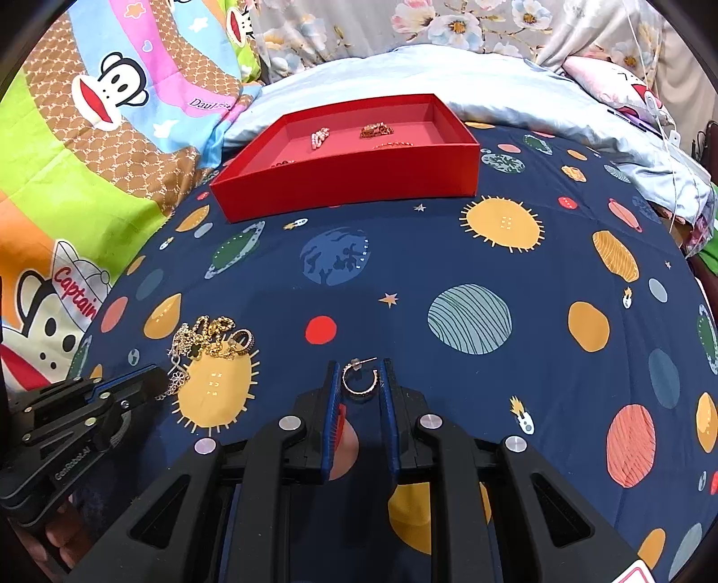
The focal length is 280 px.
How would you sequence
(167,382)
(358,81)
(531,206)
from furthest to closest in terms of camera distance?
1. (358,81)
2. (531,206)
3. (167,382)

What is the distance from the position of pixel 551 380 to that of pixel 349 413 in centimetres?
10.7

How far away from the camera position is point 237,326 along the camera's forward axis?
174 mm

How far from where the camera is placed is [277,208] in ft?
0.79

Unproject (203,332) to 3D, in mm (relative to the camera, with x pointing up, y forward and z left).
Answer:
(-22, 175, 112)

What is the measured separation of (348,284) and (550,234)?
0.16 metres

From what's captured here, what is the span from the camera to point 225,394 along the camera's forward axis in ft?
0.48

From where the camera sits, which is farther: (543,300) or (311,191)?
(311,191)

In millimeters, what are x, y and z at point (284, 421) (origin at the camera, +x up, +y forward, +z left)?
(-37, 78, 23)

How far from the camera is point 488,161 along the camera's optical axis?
25.4cm

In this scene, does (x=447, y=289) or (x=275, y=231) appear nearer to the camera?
(x=447, y=289)

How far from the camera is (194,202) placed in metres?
0.33

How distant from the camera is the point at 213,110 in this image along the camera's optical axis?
0.43m

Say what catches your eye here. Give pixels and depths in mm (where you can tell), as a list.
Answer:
- cartoon-print quilt (90, 148)
- thin silver chain (177, 376)
- small hoop earring (354, 393)
- pale blue pillow (493, 85): 428 mm
- red box (350, 179): 211 mm

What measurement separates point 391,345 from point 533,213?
0.17 metres

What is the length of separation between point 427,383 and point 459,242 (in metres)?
0.10

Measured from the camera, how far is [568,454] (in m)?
0.09

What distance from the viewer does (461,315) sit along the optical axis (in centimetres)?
15.1
